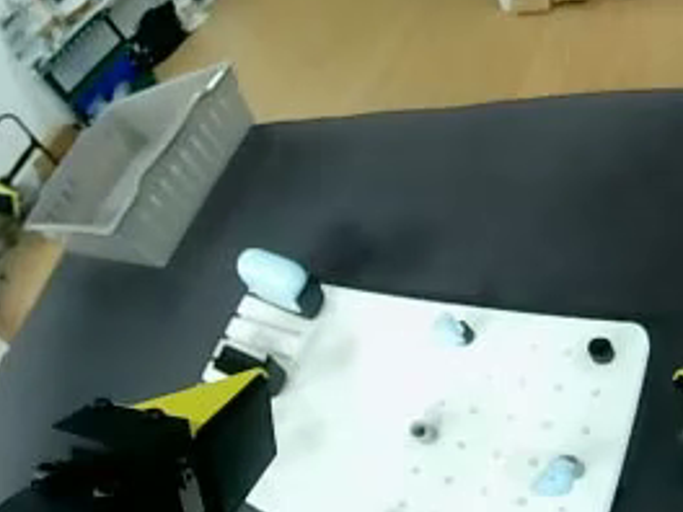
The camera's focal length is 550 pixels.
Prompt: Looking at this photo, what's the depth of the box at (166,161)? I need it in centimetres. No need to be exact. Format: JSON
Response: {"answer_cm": 55}

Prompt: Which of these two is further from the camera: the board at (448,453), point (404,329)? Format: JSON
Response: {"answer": "point (404,329)"}

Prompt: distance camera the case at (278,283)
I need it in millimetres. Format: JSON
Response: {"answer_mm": 352}

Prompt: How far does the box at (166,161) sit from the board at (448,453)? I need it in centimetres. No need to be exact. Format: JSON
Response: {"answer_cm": 41}

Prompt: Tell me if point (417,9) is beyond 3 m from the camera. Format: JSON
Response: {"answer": false}

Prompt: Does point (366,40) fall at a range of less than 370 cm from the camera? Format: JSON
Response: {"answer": true}

